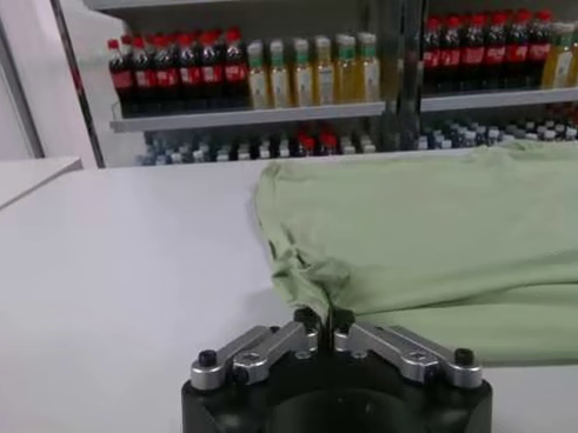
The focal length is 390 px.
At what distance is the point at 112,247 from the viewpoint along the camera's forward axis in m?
0.320

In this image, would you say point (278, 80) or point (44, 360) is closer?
point (44, 360)

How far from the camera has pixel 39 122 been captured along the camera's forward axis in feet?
6.492

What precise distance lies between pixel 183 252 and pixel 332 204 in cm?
14.0

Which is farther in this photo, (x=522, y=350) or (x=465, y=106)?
(x=465, y=106)

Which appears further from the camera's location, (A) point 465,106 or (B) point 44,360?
(A) point 465,106

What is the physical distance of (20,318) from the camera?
0.801 ft

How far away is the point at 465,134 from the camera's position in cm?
131.8

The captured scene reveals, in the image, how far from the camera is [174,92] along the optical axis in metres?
1.257

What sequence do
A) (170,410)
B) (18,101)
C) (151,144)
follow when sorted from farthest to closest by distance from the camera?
(18,101) > (151,144) > (170,410)

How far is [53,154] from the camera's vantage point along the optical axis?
2.044 m

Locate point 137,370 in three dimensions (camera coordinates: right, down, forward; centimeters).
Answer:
(-7.7, 7.8, 19.8)

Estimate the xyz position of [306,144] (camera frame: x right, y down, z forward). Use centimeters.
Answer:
(6.2, -24.7, 133.6)

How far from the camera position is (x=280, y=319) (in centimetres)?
24.9

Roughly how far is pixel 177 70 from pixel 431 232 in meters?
1.142

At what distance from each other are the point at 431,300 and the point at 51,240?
0.313m

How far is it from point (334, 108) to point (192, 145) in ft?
1.819

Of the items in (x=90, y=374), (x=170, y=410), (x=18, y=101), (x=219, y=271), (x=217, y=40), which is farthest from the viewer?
(x=18, y=101)

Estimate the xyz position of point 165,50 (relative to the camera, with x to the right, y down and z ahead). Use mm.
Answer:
(-381, -514, 1214)

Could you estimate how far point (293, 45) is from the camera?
4.088 ft

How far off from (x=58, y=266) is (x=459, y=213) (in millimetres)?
323

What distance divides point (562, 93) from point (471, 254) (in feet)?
4.206

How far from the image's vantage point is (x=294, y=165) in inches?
18.32
